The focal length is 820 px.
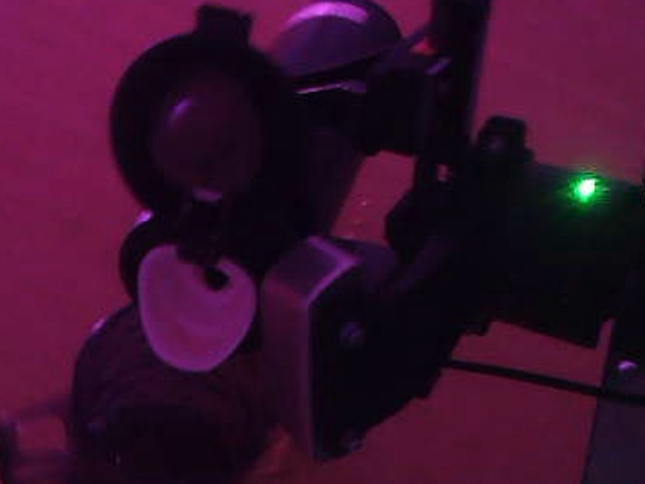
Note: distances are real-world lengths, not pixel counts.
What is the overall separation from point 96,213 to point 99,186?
20 millimetres

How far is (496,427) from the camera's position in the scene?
441mm

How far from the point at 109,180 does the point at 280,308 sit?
0.259m

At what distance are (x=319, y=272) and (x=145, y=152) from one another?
0.209 feet

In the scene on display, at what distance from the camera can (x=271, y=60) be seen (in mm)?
231

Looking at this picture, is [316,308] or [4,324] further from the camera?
[4,324]

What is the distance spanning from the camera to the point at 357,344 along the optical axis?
0.241 metres

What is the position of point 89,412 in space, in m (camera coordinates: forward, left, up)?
(0.301, 0.088, -0.065)

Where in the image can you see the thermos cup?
(332, 36)

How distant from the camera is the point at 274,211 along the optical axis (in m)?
0.250

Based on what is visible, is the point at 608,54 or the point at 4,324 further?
the point at 608,54

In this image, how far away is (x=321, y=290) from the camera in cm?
23.1

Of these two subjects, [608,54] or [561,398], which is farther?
[608,54]

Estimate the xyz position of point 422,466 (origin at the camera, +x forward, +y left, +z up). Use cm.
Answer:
(41.4, -5.1, -11.4)

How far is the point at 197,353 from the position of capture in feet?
0.883

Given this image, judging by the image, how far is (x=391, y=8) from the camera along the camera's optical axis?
64.0 cm

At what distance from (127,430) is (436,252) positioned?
13.3cm

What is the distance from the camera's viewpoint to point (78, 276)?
0.424 meters
